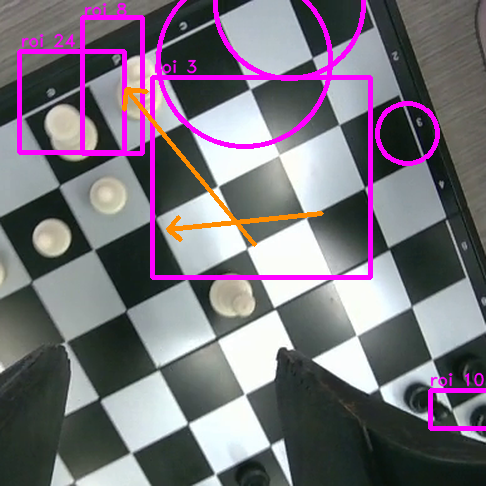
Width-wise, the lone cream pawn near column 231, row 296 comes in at 2cm.
